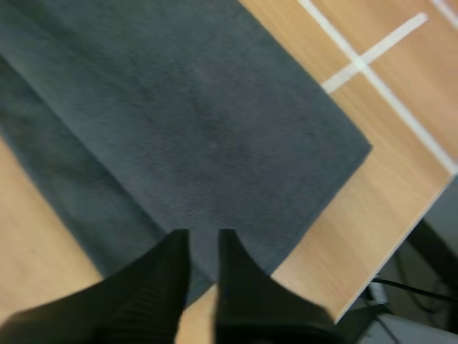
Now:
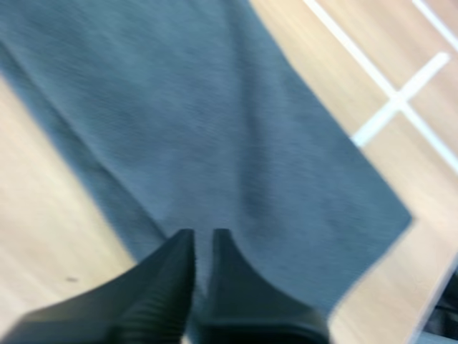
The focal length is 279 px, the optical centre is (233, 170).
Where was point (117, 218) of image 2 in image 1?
[43, 181]
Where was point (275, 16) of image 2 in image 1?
out of view
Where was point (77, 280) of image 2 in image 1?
out of view
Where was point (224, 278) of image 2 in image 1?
on the gripper
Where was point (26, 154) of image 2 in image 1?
out of view
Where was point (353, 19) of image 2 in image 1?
out of view
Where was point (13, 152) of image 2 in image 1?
out of view
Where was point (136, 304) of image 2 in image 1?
on the gripper
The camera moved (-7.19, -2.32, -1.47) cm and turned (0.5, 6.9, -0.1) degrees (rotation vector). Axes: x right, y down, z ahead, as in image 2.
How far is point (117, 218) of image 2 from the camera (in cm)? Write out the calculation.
In image 1: (43, 181)
Lens distortion: small
Corrected for the turn = (43, 181) rotated by (-0.5, -6.9, 0.1) degrees = (-11, 184)
Disparity in x = -11 - 117 = -128 px
Pixels from centre = -11 - 233 = -244 px
Depth = (focal length · move right - pixels from centre · move ahead) / disparity = (279 · (-7.19) - (-244) · (-1.47)) / (-128) = (-2006.01 - 358.68) / (-128) = -2364.69 / (-128) = 18.5 cm
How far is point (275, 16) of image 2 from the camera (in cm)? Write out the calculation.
In image 1: out of view, so can't triangulate
Depth ≈ 28.8 cm
